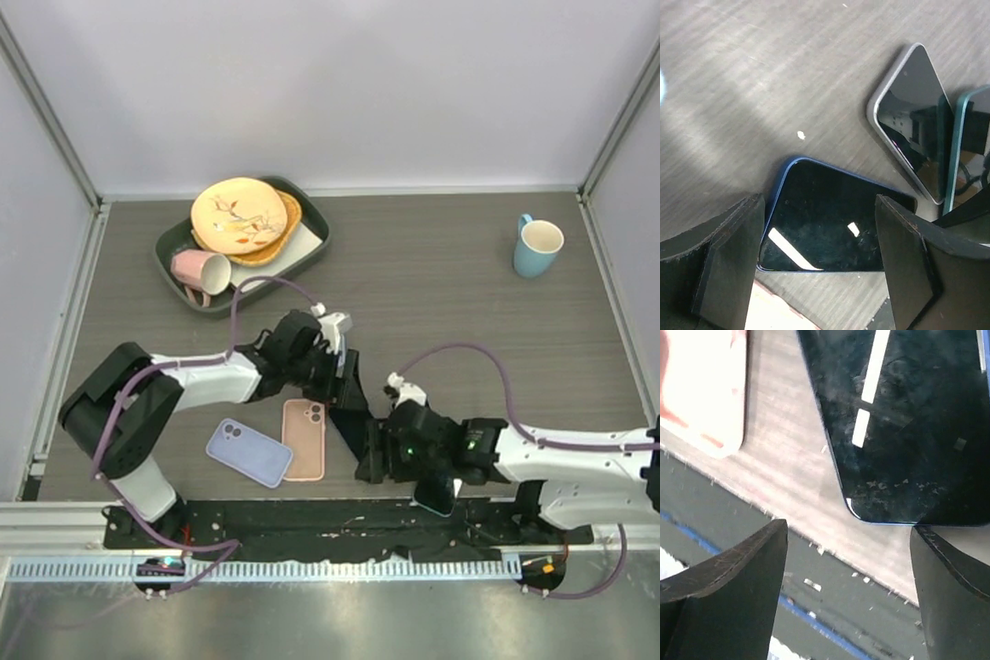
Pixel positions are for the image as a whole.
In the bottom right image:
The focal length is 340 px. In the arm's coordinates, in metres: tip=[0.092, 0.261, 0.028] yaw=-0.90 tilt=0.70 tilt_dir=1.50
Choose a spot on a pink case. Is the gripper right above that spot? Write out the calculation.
Pink case: pixel (699, 365)
Where the gripper would land: (862, 521)
Error right in the picture ≈ -0.104 m
Error up in the picture ≈ 0.066 m
Picture right, in the arm's axes = (cos(yaw), sin(yaw)) = (cos(-0.90), sin(-0.90)) = (0.622, -0.783)
Picture up, in the arm's axes = (-sin(yaw), cos(yaw)) = (0.783, 0.622)
Move = error right × picture right + error up × picture up = -0.104 × (0.622, -0.783) + 0.066 × (0.783, 0.622) = (-0.013, 0.122) m
Target = tip + move = (0.092, 0.261) + (-0.013, 0.122) = (0.079, 0.383) m
Length of the move = √((-0.013)² + 0.122²) = 0.123 m
Lined up (within 0.02 m)? 0.123 ≥ 0.02, so no
